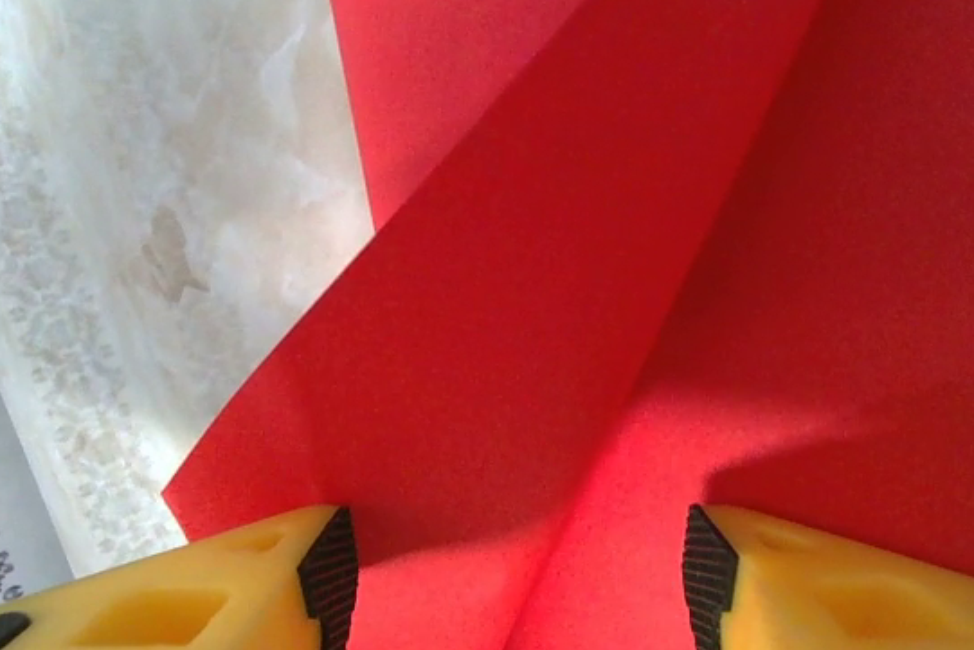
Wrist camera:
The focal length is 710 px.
distance from fingertips to the bright red paper sheet at (x=850, y=377): 5cm
